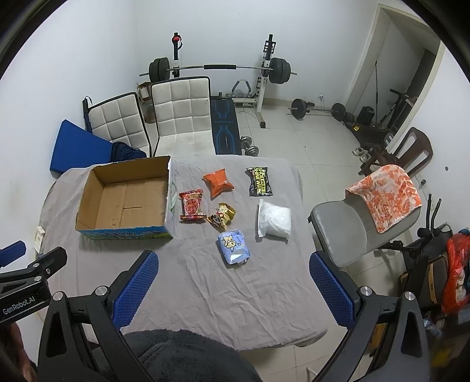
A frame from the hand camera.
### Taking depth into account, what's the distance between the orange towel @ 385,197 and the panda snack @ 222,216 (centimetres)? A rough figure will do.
92 cm

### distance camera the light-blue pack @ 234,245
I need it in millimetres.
504 mm

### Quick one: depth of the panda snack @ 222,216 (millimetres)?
542 mm

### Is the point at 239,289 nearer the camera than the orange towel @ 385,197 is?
yes

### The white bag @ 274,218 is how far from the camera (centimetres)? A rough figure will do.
54 cm

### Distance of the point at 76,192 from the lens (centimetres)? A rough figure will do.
57 cm

